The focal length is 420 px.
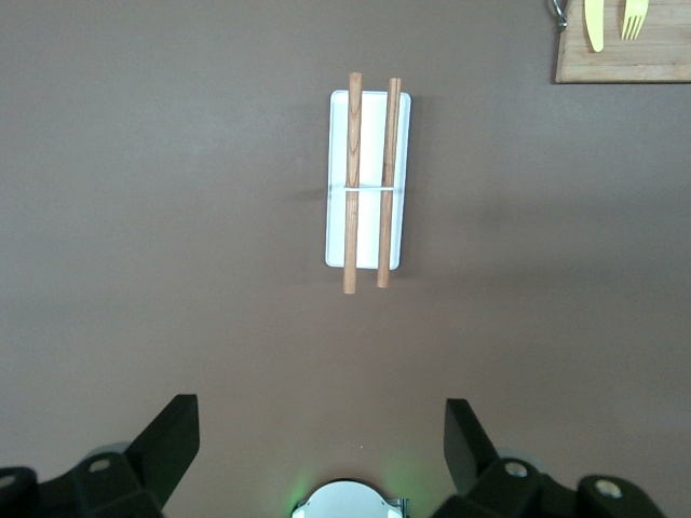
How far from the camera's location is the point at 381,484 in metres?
0.697

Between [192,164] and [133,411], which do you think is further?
[133,411]

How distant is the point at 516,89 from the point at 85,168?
1.978 feet

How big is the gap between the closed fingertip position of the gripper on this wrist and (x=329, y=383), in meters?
0.509

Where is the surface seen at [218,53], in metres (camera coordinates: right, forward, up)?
(-0.172, 0.548, 0.278)

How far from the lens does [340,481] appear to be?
69.9 cm

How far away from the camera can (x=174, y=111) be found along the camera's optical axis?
567 mm

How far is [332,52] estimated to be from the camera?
543 mm

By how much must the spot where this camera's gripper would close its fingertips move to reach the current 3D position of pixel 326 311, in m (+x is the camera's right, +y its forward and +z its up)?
(-0.023, 0.464, -0.009)

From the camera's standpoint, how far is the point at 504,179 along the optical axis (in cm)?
57.4

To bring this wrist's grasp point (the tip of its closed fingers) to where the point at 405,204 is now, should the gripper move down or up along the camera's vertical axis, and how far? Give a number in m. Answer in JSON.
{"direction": "up", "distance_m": 0.145}

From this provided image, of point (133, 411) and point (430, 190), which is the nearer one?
point (430, 190)

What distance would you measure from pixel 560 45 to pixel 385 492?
2.352 feet

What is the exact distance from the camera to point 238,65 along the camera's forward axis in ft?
1.807

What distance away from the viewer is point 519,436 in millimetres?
667

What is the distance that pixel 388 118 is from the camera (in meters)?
0.464

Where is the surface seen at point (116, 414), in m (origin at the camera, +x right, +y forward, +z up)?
(-0.382, 0.682, -0.249)

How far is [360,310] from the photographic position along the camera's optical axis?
627 millimetres

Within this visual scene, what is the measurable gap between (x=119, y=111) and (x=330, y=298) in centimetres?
39.2

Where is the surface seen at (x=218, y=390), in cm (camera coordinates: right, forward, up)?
(-20.8, 66.5, -20.2)

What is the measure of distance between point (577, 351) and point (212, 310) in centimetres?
55.7

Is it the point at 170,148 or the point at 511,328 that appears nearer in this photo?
the point at 170,148

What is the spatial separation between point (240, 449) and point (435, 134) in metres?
0.581

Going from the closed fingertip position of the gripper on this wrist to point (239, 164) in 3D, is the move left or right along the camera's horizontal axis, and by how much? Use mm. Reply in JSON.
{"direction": "left", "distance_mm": 142}

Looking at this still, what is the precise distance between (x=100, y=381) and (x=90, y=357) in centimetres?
4.3
